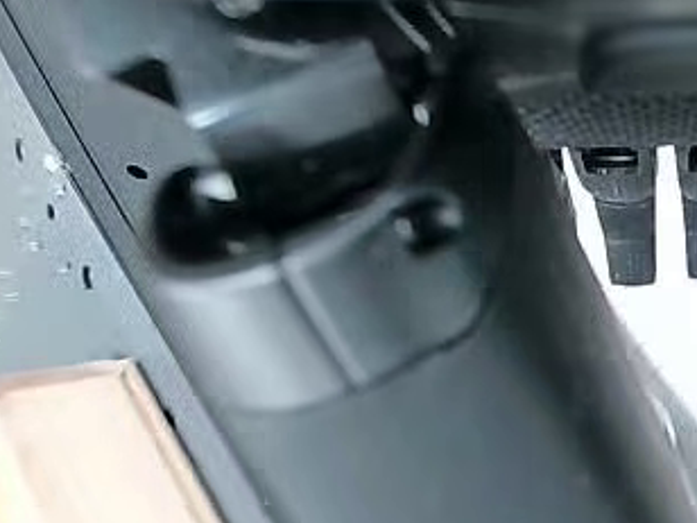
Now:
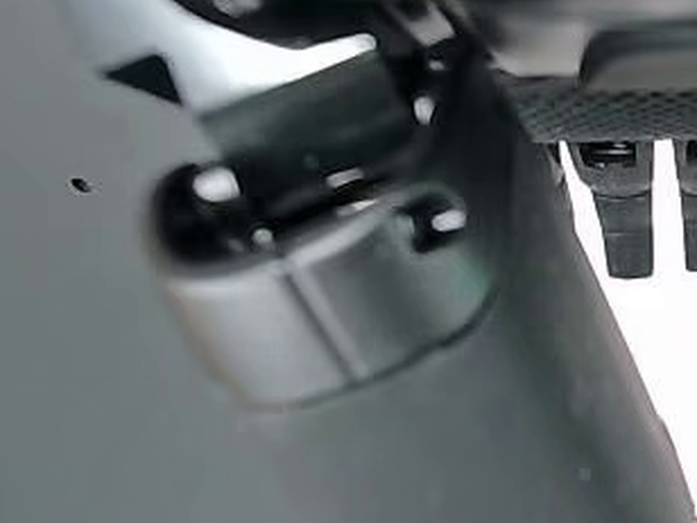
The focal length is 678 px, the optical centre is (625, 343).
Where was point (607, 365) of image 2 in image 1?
on the gripper
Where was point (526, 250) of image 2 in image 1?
on the gripper
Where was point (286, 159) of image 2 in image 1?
on the gripper
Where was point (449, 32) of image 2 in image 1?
on the gripper
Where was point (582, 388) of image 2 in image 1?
on the gripper
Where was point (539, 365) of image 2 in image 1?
on the gripper
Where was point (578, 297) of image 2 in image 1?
on the gripper
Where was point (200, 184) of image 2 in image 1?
on the gripper
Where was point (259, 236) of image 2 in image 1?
on the gripper
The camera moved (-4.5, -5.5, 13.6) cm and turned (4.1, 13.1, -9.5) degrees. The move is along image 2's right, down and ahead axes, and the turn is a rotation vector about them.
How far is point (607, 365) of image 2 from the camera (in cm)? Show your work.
Same point in image 1: it moves with the camera, so can't triangulate
Depth ≈ 7.2 cm
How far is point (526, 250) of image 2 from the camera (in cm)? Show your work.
Same point in image 1: it moves with the camera, so can't triangulate
Depth ≈ 6.2 cm
